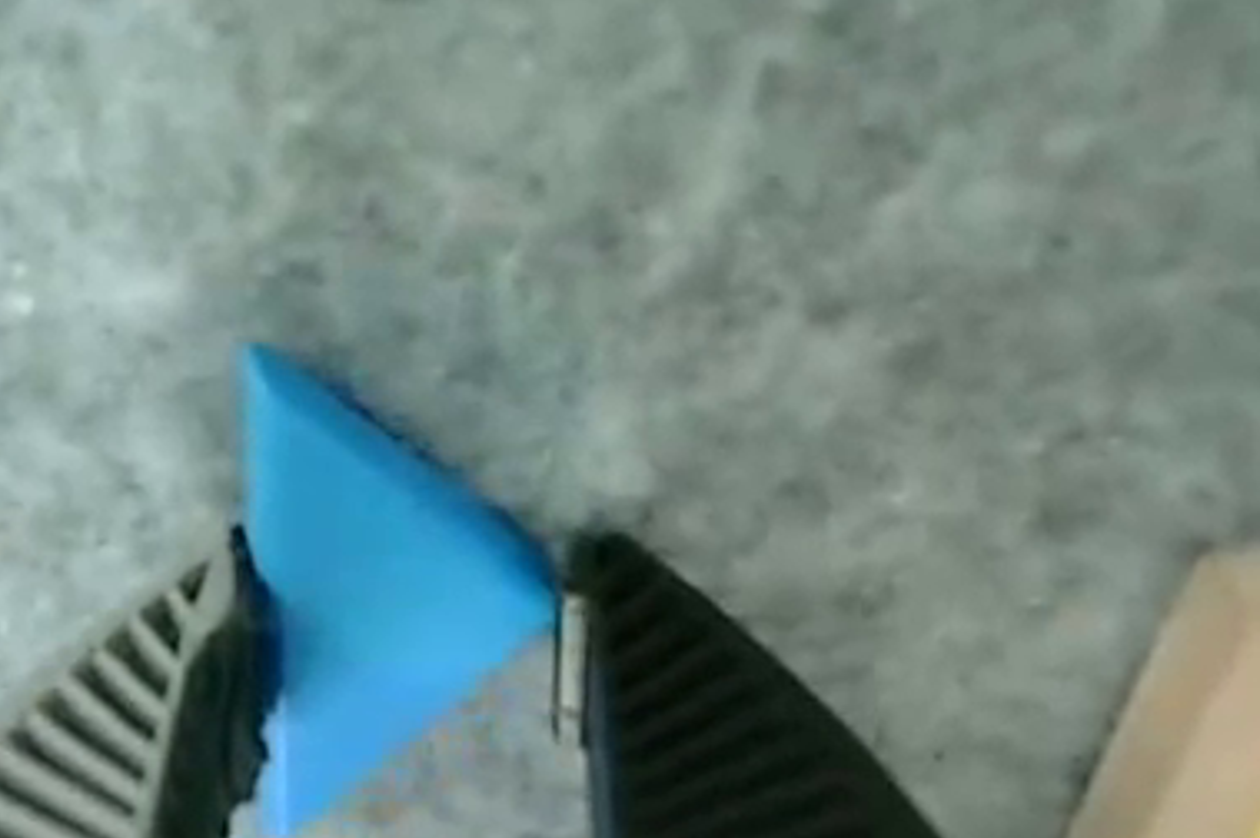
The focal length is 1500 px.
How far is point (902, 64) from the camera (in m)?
0.10
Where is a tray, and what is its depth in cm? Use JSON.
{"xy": [1195, 726], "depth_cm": 11.9}
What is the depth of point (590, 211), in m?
0.10
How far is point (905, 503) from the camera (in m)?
0.12
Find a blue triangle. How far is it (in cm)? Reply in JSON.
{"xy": [367, 573], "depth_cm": 11.1}
